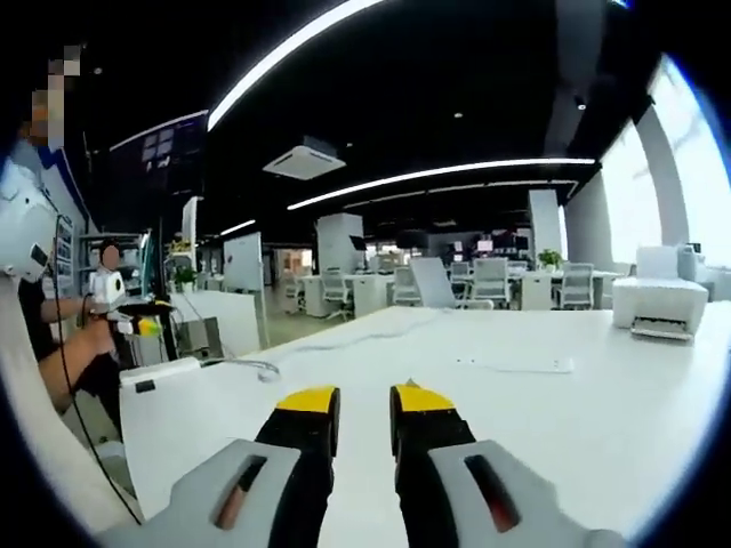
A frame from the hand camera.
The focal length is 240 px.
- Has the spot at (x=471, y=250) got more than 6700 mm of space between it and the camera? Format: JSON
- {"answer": false}
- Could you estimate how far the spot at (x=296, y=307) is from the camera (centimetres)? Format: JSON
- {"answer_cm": 487}
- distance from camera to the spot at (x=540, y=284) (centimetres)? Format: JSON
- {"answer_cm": 237}
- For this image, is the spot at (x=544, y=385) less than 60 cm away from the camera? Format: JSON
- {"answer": true}
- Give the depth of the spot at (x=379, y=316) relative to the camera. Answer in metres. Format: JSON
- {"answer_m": 1.01}
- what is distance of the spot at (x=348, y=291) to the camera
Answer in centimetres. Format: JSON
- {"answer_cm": 406}
